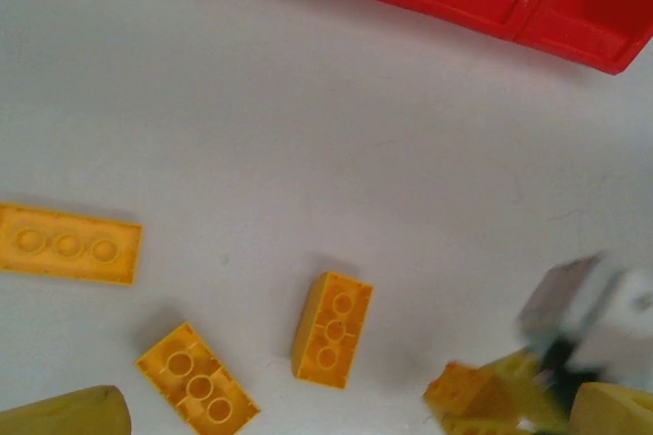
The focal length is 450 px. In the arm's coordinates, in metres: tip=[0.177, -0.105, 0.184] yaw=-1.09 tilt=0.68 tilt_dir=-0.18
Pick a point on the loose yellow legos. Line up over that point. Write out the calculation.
Loose yellow legos: at (332, 329)
Spot straight below the gripper: (214, 325)
Error right in the image: about 0.064 m
Error up in the image: about -0.004 m
Image right, in the arm's axes = (cos(yaw), sin(yaw)) = (cos(-1.09), sin(-1.09)) = (0.462, -0.887)
Image up, in the arm's axes = (-sin(yaw), cos(yaw)) = (0.887, 0.462)
Move = error right * image right + error up * image up = 0.064 * (0.462, -0.887) + (-0.004) * (0.887, 0.462) = (0.026, -0.059) m
New position = tip + move = (0.177, -0.105) + (0.026, -0.059) = (0.203, -0.164) m
Length of the move = sqrt(0.026^2 + (-0.059)^2) = 0.064 m
Lined up to begin with (within 0.02 m)? 0.064 >= 0.02, so no
